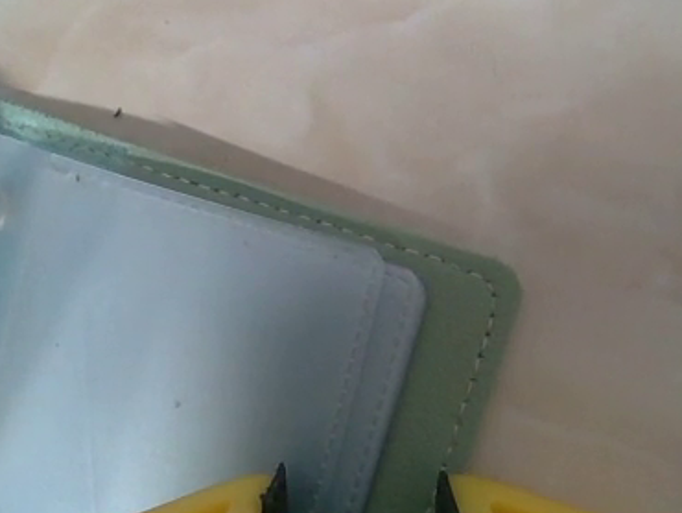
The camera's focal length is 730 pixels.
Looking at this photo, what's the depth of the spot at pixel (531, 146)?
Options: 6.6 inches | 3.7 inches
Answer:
3.7 inches
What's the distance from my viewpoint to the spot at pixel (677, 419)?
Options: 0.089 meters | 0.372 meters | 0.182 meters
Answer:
0.089 meters
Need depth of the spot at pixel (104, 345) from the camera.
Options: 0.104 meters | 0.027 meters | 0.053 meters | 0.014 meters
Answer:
0.104 meters
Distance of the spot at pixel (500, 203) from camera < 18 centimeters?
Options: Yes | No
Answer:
Yes
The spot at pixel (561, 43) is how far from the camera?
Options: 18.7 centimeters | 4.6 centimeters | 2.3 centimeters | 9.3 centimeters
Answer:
9.3 centimeters
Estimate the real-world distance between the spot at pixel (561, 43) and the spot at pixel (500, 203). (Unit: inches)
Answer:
0.9 inches.
